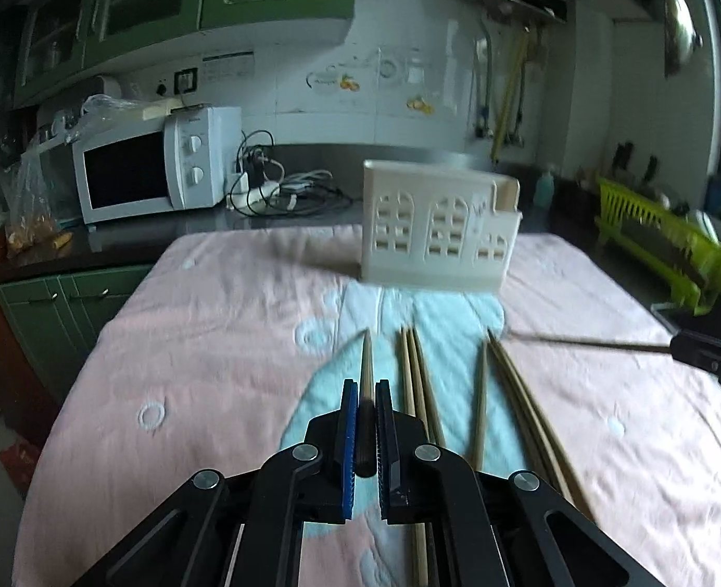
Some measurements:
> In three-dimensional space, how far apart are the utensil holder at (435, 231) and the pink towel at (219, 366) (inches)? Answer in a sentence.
The estimated distance from the pink towel at (219, 366) to the utensil holder at (435, 231) is 10.6 inches.
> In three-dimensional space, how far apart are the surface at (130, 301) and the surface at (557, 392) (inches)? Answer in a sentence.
The estimated distance from the surface at (557, 392) to the surface at (130, 301) is 19.4 inches.
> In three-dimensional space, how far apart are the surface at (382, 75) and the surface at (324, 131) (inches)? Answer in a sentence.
The estimated distance from the surface at (324, 131) to the surface at (382, 75) is 10.8 inches.
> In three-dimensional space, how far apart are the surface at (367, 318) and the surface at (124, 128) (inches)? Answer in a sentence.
The estimated distance from the surface at (124, 128) to the surface at (367, 318) is 29.5 inches.
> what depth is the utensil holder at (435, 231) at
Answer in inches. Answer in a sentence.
The utensil holder at (435, 231) has a depth from the camera of 14.1 inches.
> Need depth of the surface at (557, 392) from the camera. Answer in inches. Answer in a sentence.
In this image, the depth of the surface at (557, 392) is roughly 9.7 inches.
